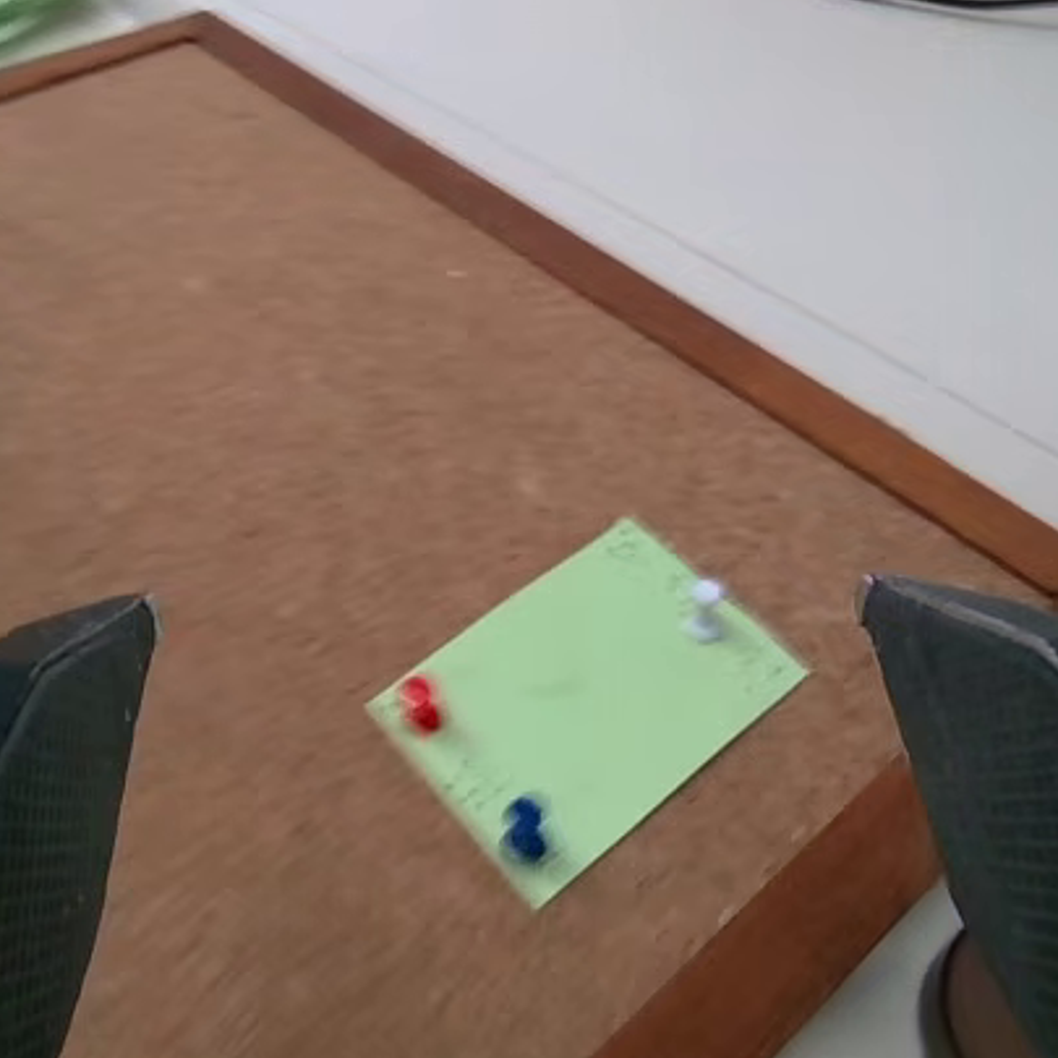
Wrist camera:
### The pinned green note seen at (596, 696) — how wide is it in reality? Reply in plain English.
It measures about 2.8 inches.

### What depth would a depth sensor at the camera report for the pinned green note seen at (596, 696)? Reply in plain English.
Close to 7.9 inches.

